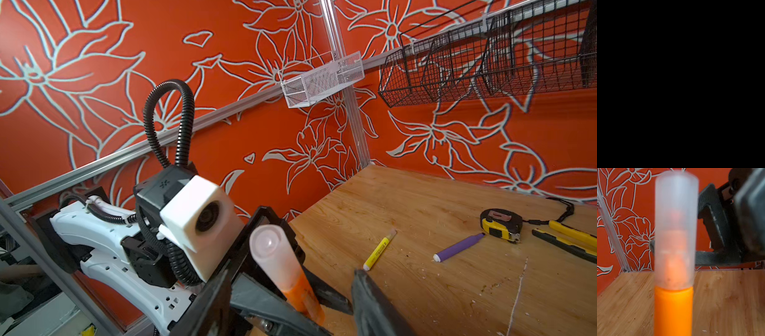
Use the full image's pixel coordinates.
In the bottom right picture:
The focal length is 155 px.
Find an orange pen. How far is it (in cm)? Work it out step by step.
Position in the image: (673, 330)
Opposite edges: (655, 287), (692, 287)
Size in the image = 692 - 655 = 37 px
True size ≈ 1.3 cm
Depth = focal length × true size / size in the image = 155 × 1.3 / 37 = 5.4 cm
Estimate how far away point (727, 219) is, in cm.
13.7
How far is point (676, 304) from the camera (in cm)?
5.3
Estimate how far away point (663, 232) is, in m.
0.051
